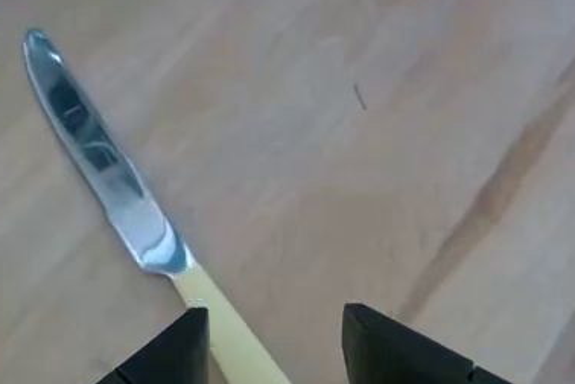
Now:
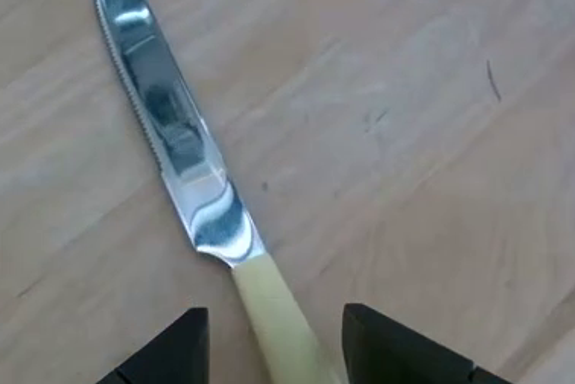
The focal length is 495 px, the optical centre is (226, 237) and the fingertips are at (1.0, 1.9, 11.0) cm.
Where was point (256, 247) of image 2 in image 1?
[189, 260]
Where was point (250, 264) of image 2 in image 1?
[187, 275]
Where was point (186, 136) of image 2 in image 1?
[119, 182]
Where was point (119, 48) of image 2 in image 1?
[56, 115]
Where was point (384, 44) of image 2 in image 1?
[268, 81]
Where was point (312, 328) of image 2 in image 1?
[248, 325]
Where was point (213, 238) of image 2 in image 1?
[156, 259]
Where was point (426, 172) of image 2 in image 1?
[315, 176]
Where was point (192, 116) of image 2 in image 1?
[123, 163]
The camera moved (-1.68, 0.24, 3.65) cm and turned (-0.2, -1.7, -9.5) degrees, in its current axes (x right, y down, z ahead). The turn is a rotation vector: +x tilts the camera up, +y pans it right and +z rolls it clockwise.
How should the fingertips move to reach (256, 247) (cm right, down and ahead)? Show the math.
Match in image 1: (189, 260)
Lens distortion: small
Without the rotation = (189, 260) rotated by (0.2, 1.7, 9.5) degrees = (201, 253)
Disparity in x = 201 − 256 = -55 px
Pixels from centre = 201 − 226 = -25 px
Depth = (focal length × move right − pixels from centre × move ahead) / disparity = (495 × (-1.68) − (-25) × 3.65) / (-55) = (-831.6 − (-91.25)) / (-55) = -740.35 / (-55) = 13.5 cm
Right of the camera = (x − centre x) × depth / focal length = (256 − 226) × 13.5 / 495 = 0.8 cm
Down from the camera = (y − centre y) × depth / focal length = (247 − 237) × 13.5 / 495 = 0.3 cm
From the fingertips = (right, down, depth) − fingertips = (0.8, 0.3, 13.5) − (1.0, 1.9, 11.0) = (-0.2, -1.6, 2.5) cm
Would closing now pinch that exact spot? no
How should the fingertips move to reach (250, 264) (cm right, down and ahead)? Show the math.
Match in image 1: (187, 275)
Lens distortion: small
Without the rotation = (187, 275) rotated by (0.2, 1.7, 9.5) degrees = (196, 267)
Disparity in x = 196 − 250 = -54 px
Pixels from centre = 196 − 226 = -30 px
Depth = (focal length × move right − pixels from centre × move ahead) / disparity = (495 × (-1.68) − (-30) × 3.65) / (-54) = (-831.6 − (-109.5)) / (-54) = -722.1 / (-54) = 13.4 cm
Right of the camera = (x − centre x) × depth / focal length = (250 − 226) × 13.4 / 495 = 0.6 cm
Down from the camera = (y − centre y) × depth / focal length = (264 − 237) × 13.4 / 495 = 0.7 cm
From the fingertips = (right, down, depth) − fingertips = (0.6, 0.7, 13.4) − (1.0, 1.9, 11.0) = (-0.4, -1.2, 2.4) cm
Would closing now pinch that exact spot? no
